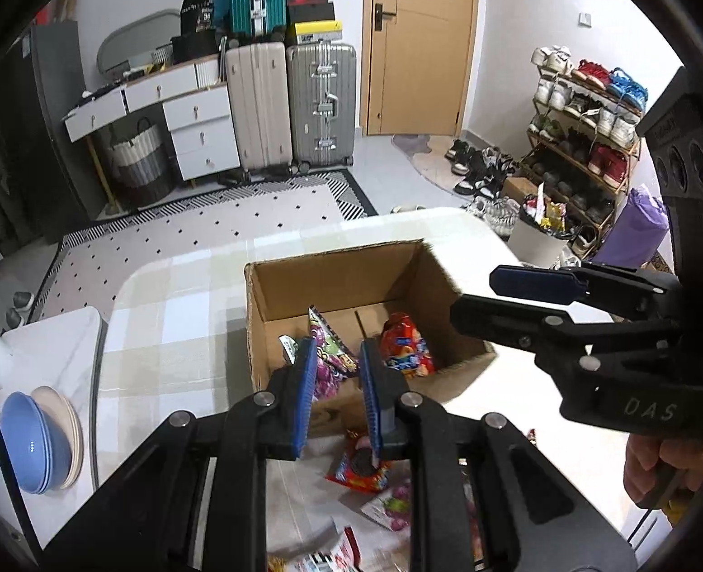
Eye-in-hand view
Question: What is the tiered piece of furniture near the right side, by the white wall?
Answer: A shoe rack

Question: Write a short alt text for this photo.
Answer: A black gripper reaches toward an open box of snack packets on a table in a home.

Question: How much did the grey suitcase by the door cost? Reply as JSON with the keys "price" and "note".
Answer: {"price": null, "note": "The photo can't show what the suitcase cost."}

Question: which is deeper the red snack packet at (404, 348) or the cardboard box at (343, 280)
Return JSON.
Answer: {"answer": "cardboard box"}

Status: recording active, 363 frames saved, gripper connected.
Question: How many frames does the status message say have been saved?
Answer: 363 frames

